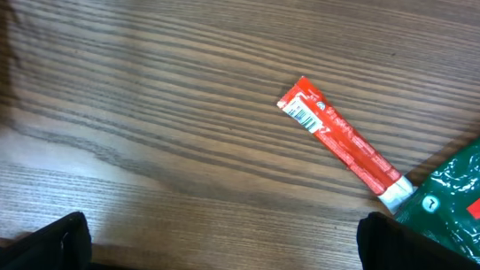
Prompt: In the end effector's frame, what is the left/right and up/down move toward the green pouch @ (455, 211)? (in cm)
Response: Move 19.8 centimeters to the right and 10.4 centimeters down.

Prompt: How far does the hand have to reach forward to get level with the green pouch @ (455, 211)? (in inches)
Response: 4.7 inches forward.

